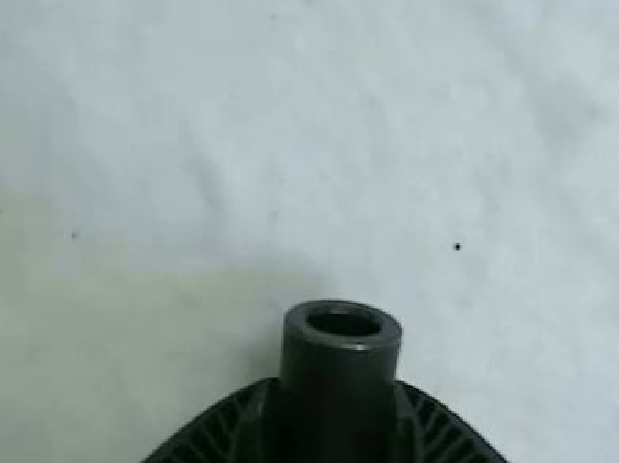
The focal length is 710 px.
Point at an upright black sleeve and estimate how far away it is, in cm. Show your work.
Pixel: (340, 375)
Endpoints: (279, 415), (395, 423)
Size in pixels = √((395 − 279)² + (423 − 415)²) = 116 px
Actual size ≈ 2.0 cm
Depth = focal length × actual size ÷ size in pixels = 710 × 2.0 ÷ 116 = 12.2 cm
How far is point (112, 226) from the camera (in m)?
0.125
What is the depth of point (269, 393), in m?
0.125
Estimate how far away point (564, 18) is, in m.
0.119
